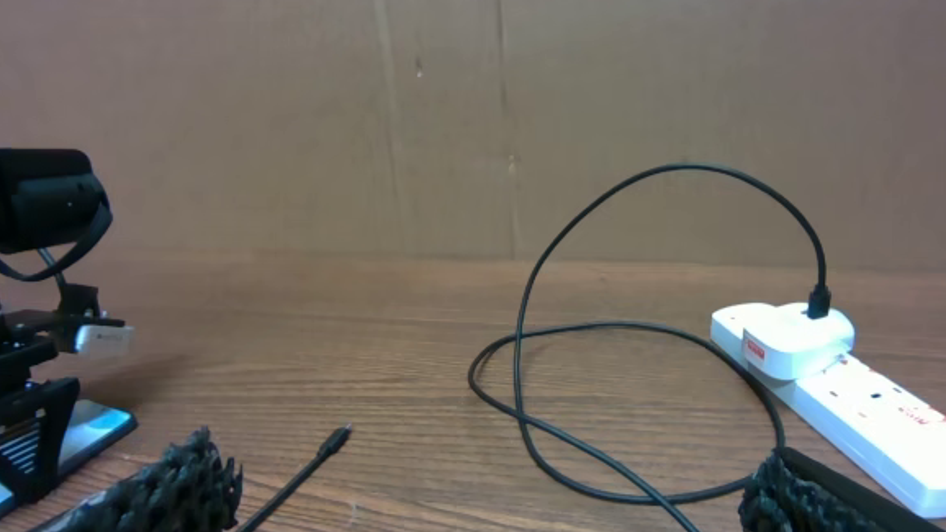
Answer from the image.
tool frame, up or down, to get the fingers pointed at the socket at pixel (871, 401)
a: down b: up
a: down
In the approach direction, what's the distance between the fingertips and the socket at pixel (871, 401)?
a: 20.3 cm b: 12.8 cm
a: 20.3 cm
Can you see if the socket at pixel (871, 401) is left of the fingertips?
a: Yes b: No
b: No
